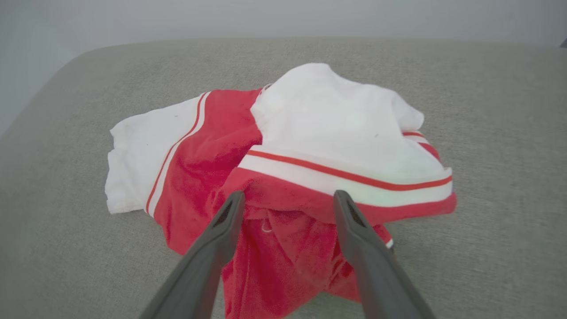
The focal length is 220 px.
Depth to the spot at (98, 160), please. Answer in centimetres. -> Looks like 26.2 centimetres.
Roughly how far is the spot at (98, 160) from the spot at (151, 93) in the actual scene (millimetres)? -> Estimated: 112 millimetres.
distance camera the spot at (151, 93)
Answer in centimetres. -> I'd estimate 30.6 centimetres.
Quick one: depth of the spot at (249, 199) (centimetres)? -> The spot at (249, 199) sits about 13.0 centimetres away.
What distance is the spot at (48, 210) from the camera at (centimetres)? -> Maybe 25.1 centimetres.
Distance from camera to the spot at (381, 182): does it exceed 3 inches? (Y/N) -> Y.
